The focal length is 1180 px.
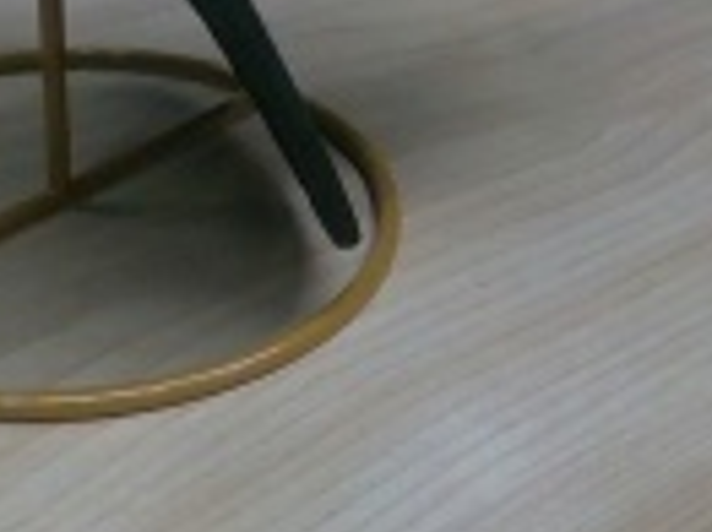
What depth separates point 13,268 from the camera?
25.8 cm

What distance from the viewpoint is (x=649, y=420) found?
0.765 ft

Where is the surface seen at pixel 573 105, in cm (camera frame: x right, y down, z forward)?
(6.1, -4.5, 34.9)

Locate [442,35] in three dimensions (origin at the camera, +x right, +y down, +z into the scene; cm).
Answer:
(2.6, -7.3, 38.5)

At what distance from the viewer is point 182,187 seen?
29.4 centimetres

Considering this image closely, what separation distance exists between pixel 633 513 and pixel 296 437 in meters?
0.06

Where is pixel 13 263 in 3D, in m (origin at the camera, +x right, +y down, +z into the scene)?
(-0.077, -0.001, 0.260)

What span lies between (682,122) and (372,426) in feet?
0.54

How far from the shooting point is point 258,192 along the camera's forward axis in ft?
0.96

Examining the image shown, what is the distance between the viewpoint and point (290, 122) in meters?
0.23

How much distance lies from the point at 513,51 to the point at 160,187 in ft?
0.45

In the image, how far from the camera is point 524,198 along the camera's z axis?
30.2 cm

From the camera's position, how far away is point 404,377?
0.783ft

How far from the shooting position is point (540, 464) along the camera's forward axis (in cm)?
22.1

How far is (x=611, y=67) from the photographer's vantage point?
0.37 metres
